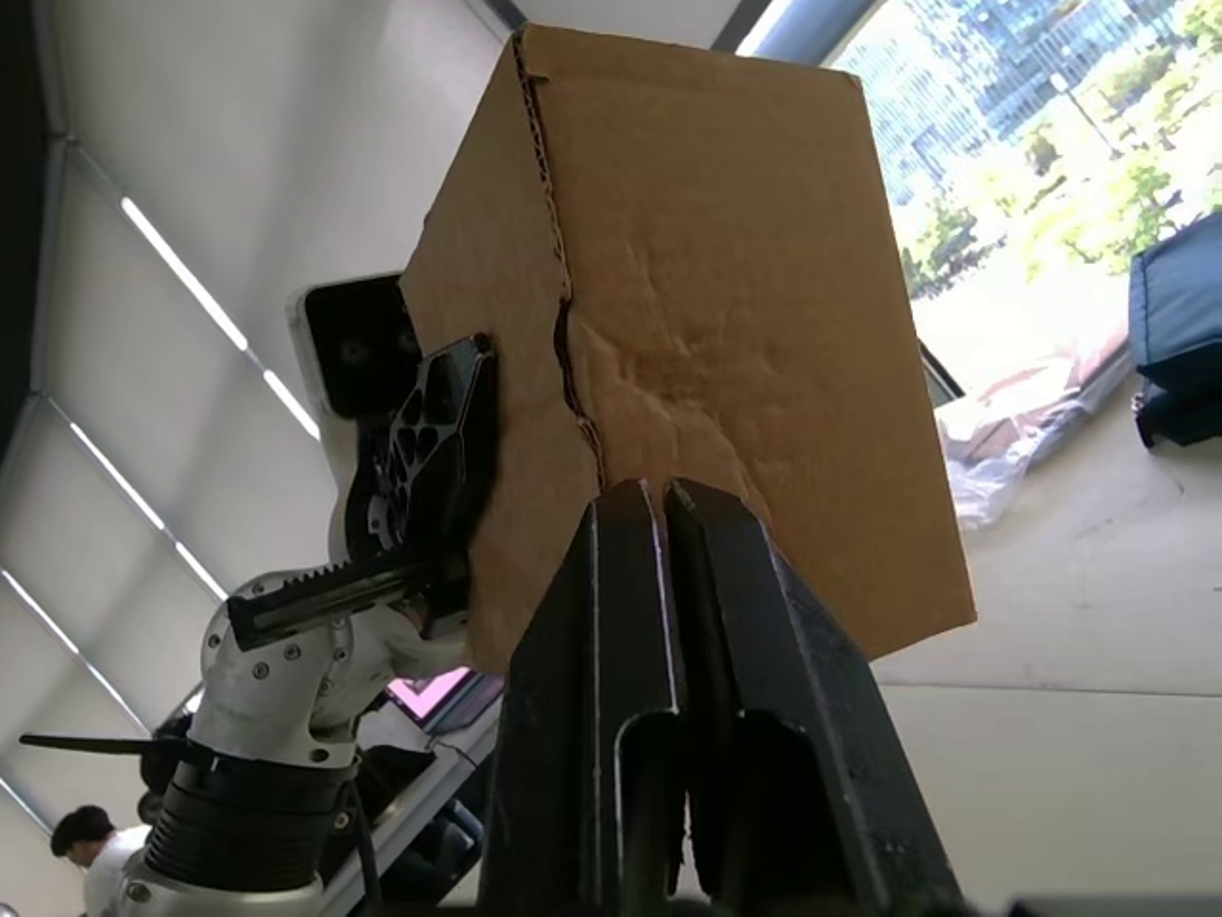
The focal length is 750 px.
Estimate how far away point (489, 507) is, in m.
0.16
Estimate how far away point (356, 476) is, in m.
0.22
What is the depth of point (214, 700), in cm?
25.0
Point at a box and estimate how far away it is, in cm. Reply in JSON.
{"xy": [659, 220], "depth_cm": 11.4}
